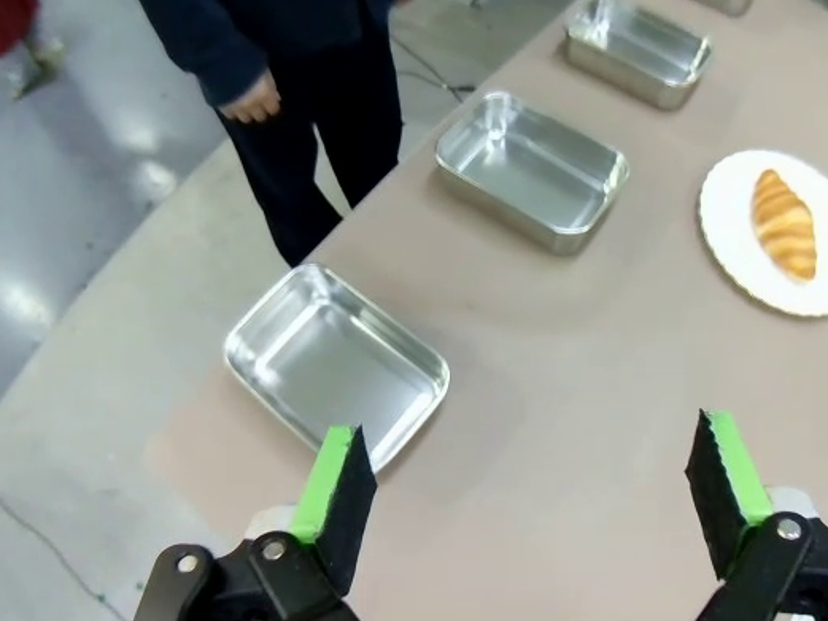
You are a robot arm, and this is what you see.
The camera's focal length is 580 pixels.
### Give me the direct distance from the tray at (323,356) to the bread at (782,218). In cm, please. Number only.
50.6

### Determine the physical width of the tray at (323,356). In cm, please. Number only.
18.0

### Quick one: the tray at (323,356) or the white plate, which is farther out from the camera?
white plate

